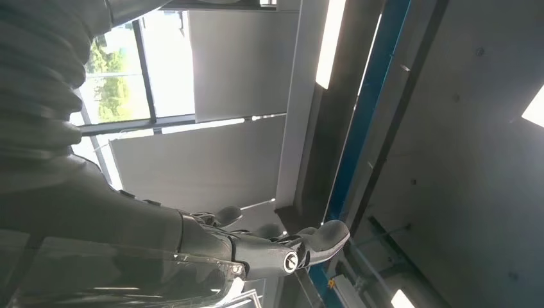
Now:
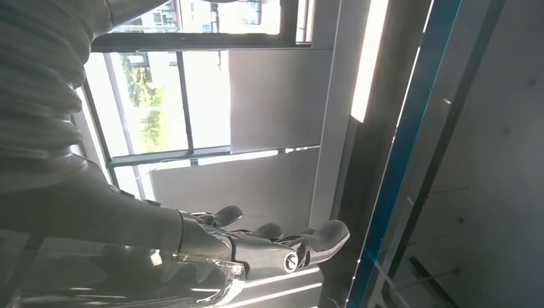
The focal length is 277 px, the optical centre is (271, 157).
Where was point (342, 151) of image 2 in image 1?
[307, 118]
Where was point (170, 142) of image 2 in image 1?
[130, 112]
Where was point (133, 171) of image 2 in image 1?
[91, 141]
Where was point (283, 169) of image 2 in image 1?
[249, 138]
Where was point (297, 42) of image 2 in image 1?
[263, 4]
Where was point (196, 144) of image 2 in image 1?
[159, 113]
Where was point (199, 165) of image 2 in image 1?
[163, 134]
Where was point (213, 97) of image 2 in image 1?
[175, 62]
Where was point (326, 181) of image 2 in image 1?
[292, 149]
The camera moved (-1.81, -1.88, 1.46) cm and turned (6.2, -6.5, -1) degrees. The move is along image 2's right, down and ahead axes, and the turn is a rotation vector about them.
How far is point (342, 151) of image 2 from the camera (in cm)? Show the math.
In image 1: (307, 118)
Lens distortion: small
Without the rotation = (307, 118) rotated by (-6.2, 6.5, 1) degrees = (340, 149)
Shift in x = 340 - 342 = -2 px, too small to triangulate
Depth by eye ~ 325.5 cm
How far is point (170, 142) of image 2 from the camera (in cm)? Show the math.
In image 1: (130, 112)
Lens distortion: small
Without the rotation = (130, 112) rotated by (-6.2, 6.5, 1) degrees = (169, 142)
Shift in x = 169 - 170 = -1 px, too small to triangulate
Depth by eye ~ 295.8 cm
